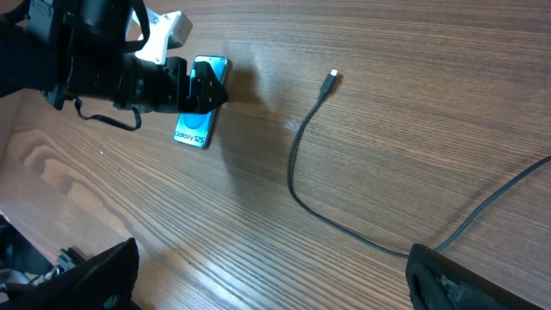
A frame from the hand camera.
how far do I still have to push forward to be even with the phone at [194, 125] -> 13.4 in
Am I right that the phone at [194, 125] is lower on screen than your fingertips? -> no
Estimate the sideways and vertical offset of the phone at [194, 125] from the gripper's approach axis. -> left: 4.9 in, down: 2.7 in
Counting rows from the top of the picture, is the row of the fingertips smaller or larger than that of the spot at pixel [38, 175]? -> larger
